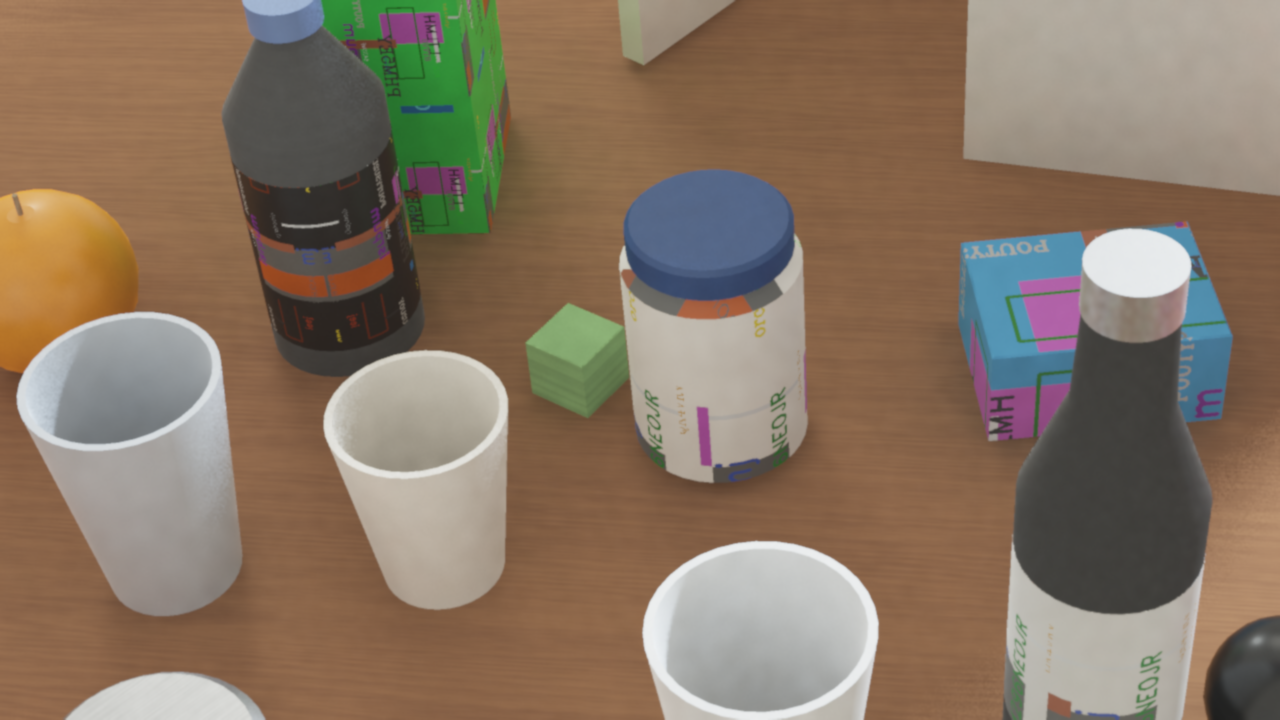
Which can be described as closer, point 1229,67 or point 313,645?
point 313,645

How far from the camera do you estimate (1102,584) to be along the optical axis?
0.686 metres

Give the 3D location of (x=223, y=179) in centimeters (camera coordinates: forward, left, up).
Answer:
(108.5, 20.0, 8.7)

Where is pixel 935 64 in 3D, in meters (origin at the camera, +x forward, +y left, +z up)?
(1.114, -0.146, 0.146)

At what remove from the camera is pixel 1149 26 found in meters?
0.980

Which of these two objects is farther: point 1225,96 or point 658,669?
point 1225,96

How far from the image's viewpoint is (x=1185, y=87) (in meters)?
0.995

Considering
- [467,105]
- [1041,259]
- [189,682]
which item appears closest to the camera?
[189,682]

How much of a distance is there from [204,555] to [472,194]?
0.239 meters

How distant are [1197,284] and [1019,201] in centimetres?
13.8

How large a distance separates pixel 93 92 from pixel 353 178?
0.295 metres

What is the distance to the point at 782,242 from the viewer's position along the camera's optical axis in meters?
0.844

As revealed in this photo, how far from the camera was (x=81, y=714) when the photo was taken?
0.700 m

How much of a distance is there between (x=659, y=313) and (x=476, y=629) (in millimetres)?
140

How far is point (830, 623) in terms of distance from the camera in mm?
753

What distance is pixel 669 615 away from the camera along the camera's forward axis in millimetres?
742

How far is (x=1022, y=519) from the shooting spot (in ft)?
2.290

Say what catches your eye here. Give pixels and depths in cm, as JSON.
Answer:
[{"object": "jar", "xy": [715, 325], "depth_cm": 84.5}]
